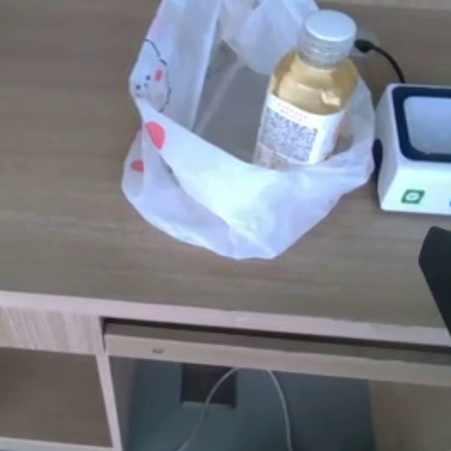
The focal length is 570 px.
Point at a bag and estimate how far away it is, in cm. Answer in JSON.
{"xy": [238, 207], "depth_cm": 45.3}
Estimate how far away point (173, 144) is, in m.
0.471
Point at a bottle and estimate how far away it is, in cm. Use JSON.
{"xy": [313, 79], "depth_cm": 41.7}
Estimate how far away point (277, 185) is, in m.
0.443
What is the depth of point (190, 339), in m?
0.555
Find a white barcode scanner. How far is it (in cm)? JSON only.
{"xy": [434, 154], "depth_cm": 49.7}
